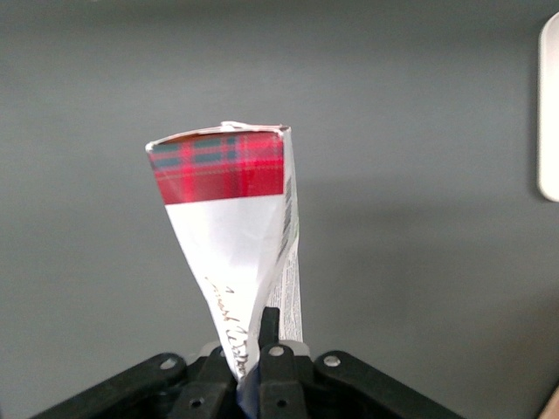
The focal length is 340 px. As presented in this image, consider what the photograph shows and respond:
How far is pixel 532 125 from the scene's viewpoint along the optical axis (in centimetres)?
49.5

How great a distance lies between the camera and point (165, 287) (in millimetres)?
575

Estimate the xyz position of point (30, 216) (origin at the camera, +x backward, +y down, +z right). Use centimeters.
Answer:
(-55.9, 0.3, -41.9)

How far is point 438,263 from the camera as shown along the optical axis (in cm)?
54.5

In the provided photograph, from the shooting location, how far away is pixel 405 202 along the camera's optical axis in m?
0.53

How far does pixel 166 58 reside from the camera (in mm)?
499

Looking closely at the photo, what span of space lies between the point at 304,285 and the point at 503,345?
352 millimetres

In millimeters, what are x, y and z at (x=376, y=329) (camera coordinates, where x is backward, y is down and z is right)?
(-573, 196, 161)

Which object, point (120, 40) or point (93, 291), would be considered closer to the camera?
point (120, 40)

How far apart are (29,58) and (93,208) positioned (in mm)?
240

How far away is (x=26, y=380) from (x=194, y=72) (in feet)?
2.08

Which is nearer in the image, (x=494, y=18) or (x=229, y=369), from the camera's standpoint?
(x=229, y=369)

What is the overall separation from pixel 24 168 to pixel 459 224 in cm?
70.2

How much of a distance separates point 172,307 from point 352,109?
43.9cm

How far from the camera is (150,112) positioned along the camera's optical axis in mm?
516

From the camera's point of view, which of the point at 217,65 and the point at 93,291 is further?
the point at 93,291

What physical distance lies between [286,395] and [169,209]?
6.3 cm

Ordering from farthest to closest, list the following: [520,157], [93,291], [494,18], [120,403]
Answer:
[93,291] > [520,157] > [494,18] > [120,403]

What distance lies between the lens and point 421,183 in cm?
52.0

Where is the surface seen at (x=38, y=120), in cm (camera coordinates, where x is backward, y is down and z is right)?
(-52.6, -14.7, -38.0)

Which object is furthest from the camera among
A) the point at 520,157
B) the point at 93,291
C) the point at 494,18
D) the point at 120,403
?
the point at 93,291

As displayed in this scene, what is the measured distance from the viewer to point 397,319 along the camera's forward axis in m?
0.57

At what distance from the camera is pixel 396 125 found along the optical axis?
19.85 inches
